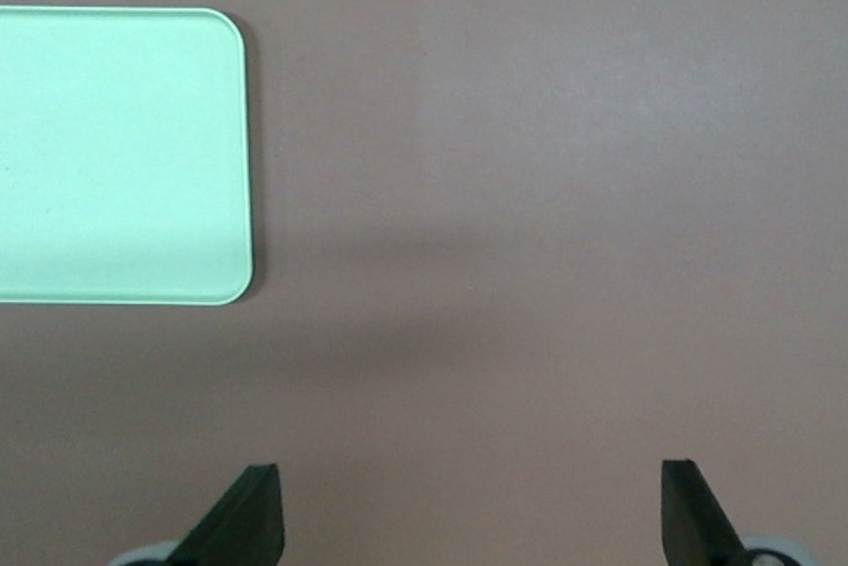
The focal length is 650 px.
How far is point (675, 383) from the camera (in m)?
0.611
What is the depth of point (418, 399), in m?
0.614
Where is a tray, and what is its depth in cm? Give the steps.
Location: (116, 201)
Edge pixels: (114, 9), (114, 301)
Span in the image = 301 - 9 = 292 px
True span ≈ 26.5 cm
Depth = focal length * true span / span in the image = 650 * 26.5 / 292 = 59.0 cm
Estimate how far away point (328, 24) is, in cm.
57.2
